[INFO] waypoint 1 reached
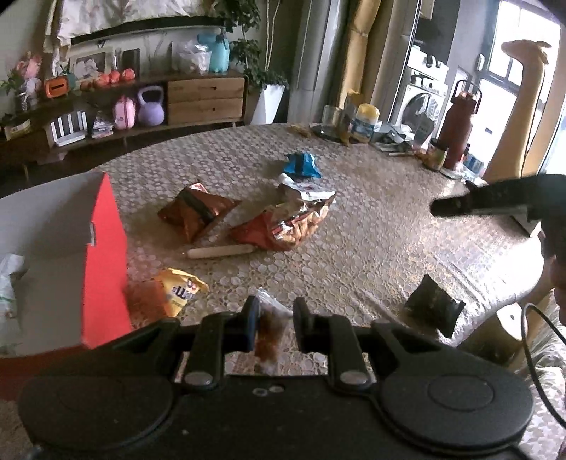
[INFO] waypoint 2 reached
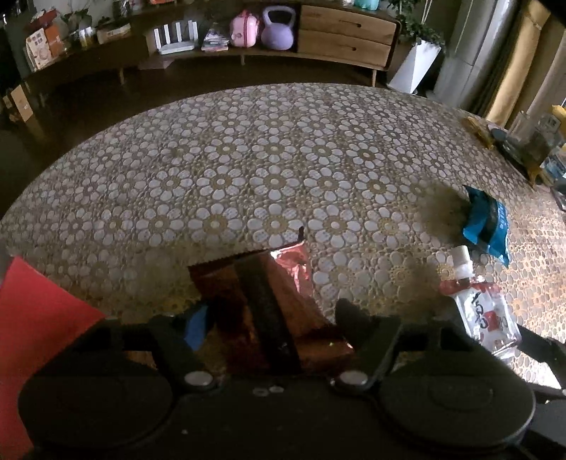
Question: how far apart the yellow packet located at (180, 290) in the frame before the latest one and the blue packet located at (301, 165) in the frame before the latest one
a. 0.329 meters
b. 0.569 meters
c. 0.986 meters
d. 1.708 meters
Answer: a

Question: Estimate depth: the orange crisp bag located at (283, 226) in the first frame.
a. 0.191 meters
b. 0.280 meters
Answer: b

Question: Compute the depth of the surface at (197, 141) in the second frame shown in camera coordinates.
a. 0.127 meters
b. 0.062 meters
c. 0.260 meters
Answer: c

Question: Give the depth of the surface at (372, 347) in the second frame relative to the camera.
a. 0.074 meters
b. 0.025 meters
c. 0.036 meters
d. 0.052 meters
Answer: a

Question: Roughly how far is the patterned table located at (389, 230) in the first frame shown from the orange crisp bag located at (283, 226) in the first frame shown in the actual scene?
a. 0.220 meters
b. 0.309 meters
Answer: a

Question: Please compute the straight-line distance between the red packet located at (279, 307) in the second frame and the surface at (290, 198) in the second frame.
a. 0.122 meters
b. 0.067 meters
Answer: a

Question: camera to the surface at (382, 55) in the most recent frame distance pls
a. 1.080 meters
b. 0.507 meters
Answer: a

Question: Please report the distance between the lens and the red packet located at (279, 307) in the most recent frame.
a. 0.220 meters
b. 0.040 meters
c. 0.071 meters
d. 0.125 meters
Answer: d

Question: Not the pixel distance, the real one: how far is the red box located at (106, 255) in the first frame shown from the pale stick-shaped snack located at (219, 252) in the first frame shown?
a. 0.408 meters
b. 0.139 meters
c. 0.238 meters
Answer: b

